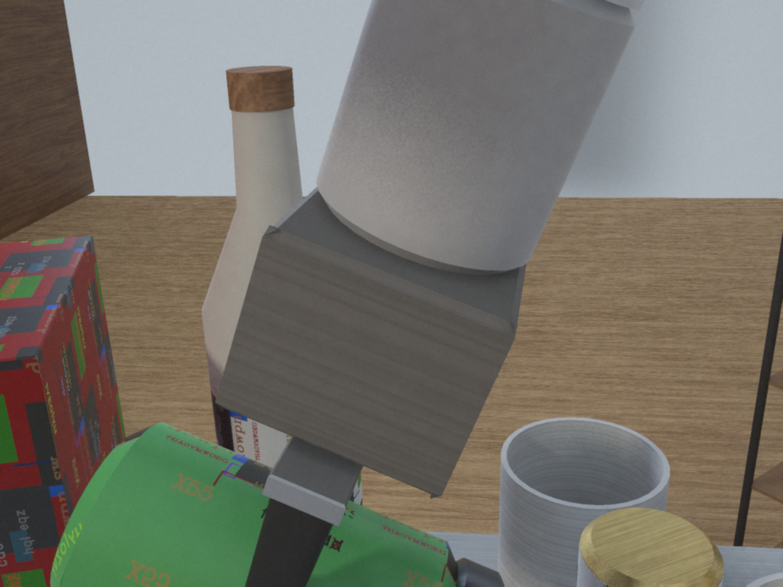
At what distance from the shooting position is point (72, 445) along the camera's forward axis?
0.365 metres

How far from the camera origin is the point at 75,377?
0.385 m

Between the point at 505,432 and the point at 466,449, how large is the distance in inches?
5.93

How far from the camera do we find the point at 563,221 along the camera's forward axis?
14.257 feet

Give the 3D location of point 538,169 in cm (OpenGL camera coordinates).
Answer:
(3.0, 2.5, -16.5)

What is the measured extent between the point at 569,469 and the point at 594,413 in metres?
2.059

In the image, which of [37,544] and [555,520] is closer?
[37,544]

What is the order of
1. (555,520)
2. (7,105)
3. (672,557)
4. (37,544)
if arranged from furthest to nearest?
1. (7,105)
2. (555,520)
3. (37,544)
4. (672,557)

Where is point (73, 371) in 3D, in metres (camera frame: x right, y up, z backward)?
(-0.150, -0.037, -0.383)

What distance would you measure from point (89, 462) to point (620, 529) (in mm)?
251

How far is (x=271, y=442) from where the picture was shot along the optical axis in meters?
0.396

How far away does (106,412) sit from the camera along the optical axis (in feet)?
1.505

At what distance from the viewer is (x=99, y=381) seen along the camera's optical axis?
447mm

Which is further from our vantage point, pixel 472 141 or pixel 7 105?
pixel 7 105

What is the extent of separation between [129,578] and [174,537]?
16 mm

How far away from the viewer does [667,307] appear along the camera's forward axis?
3202 mm

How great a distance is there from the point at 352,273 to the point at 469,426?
0.041m

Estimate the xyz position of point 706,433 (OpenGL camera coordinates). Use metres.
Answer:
(0.904, -0.402, -2.327)

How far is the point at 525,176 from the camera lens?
0.537 feet

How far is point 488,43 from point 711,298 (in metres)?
3.380

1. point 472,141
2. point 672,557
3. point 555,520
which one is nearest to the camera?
point 472,141

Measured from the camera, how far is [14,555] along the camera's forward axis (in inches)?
13.66

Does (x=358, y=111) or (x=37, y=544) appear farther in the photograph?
(x=37, y=544)
